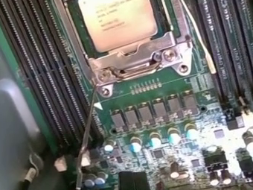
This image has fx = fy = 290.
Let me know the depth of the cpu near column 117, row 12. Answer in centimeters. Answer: Estimated at 18.1 centimeters.
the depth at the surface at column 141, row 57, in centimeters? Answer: It's 19.0 centimeters away.
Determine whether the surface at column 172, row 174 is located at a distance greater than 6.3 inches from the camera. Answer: Yes.
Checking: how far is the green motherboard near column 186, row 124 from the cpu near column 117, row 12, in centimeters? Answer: Roughly 9.1 centimeters.
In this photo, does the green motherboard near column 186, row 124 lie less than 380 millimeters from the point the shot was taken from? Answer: Yes.
